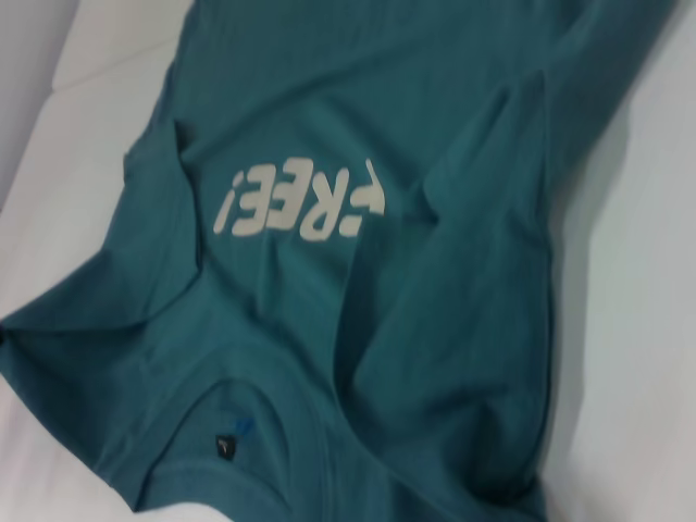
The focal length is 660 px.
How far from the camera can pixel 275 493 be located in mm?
369

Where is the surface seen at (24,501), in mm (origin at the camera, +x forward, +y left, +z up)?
(560, 278, -200)

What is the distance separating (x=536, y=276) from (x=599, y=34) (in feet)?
0.429

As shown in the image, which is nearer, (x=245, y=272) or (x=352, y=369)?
(x=352, y=369)

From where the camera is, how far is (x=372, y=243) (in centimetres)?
35.3

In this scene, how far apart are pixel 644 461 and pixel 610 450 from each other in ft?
0.043

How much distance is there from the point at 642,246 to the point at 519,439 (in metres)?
0.096

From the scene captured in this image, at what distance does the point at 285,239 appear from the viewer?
1.436 ft

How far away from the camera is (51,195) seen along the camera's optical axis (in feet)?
2.509

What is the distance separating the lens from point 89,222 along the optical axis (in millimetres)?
669

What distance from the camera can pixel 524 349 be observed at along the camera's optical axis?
0.286 m

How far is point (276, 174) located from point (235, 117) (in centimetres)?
8.9

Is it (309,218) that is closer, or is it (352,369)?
(352,369)

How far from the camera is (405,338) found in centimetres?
30.7

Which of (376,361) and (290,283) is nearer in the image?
(376,361)

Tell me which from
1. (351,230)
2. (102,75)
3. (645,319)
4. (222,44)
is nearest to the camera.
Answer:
(645,319)

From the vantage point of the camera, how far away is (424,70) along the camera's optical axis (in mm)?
406

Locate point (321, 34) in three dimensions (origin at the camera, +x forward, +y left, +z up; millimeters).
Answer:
(498, 25, 173)

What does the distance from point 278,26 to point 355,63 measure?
123 mm

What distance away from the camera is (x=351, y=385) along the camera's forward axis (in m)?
0.319

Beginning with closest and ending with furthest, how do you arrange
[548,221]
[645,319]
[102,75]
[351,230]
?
[645,319] < [548,221] < [351,230] < [102,75]

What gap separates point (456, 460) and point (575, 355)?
0.222 ft

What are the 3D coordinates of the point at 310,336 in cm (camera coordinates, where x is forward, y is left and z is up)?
(38.9, 2.6, -4.3)
